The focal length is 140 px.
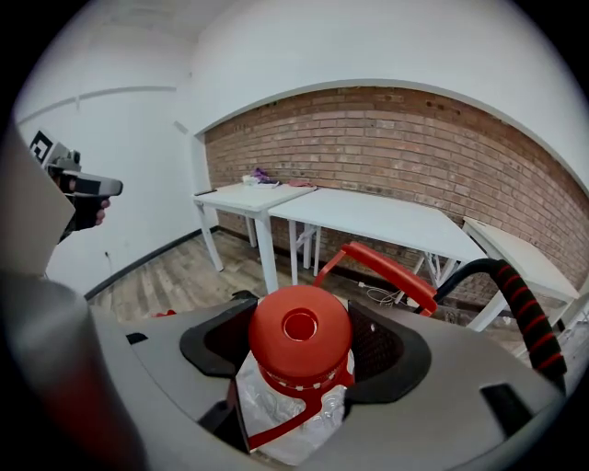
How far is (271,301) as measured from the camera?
0.086 meters

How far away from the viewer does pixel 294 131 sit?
0.884 metres

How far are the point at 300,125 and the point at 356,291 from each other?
53.10 inches

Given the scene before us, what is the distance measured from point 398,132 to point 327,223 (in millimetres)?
752

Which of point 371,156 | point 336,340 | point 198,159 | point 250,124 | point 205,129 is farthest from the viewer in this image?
point 198,159

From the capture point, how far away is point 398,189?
733mm

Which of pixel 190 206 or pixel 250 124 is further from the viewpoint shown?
pixel 190 206

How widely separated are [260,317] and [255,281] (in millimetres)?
1199

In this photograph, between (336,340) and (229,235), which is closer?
(336,340)

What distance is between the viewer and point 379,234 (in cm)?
36.5

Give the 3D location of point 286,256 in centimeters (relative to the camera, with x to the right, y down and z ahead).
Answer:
(-16.0, 22.3, 145.8)

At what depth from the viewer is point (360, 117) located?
65.6 centimetres

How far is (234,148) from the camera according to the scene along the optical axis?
1.221 metres

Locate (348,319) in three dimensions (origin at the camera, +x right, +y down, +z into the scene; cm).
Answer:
(2.9, 5.2, 7.6)

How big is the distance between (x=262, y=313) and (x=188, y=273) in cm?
160.9

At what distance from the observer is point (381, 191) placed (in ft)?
2.601

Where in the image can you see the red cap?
(299,331)

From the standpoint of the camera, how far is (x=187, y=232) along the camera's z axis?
167.3 cm
